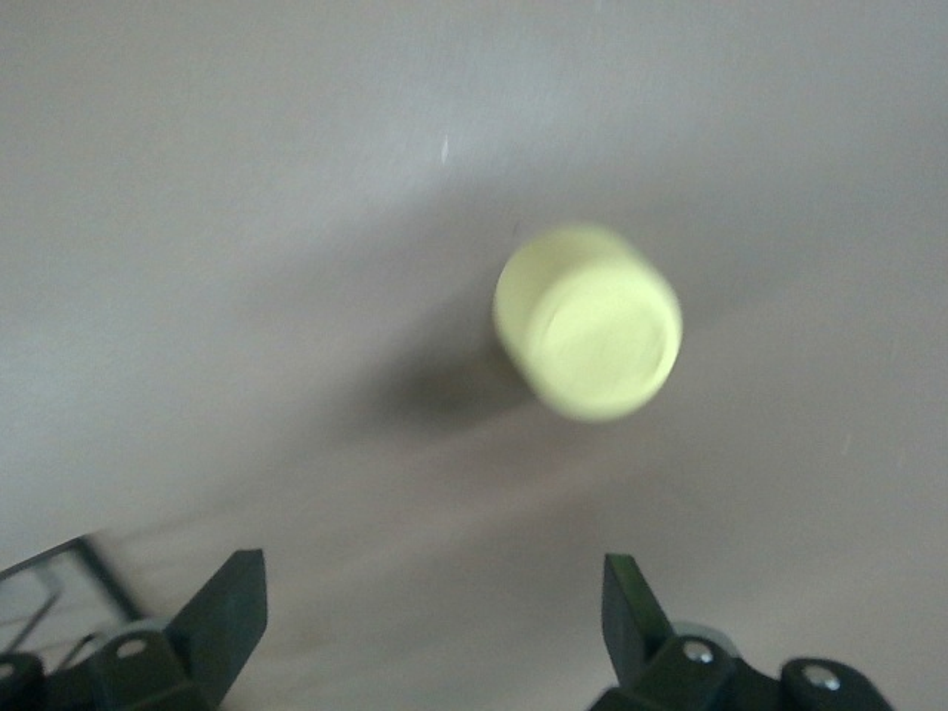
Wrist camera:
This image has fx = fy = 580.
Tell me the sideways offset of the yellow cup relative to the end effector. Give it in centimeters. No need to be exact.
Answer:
Around 5 centimeters right.
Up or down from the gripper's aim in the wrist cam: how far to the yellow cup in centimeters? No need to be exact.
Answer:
Looks like 7 centimeters up.
